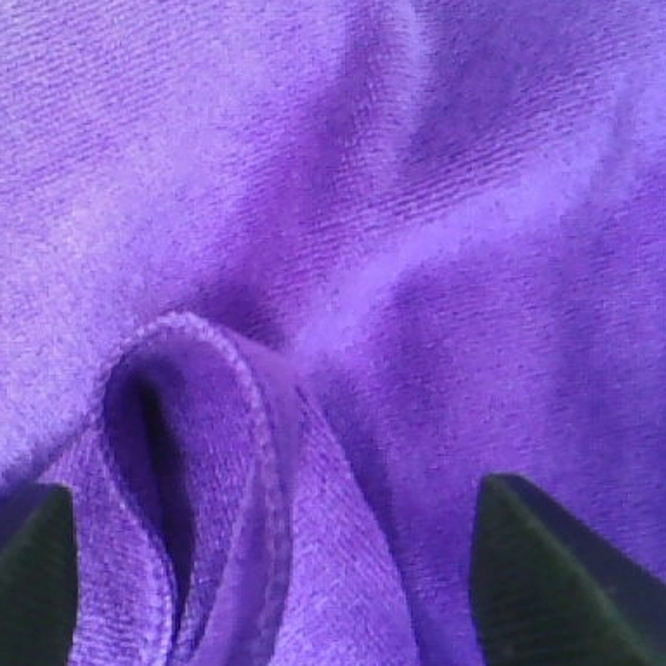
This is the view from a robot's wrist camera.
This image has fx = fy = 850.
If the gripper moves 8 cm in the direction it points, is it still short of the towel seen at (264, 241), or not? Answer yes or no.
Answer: no
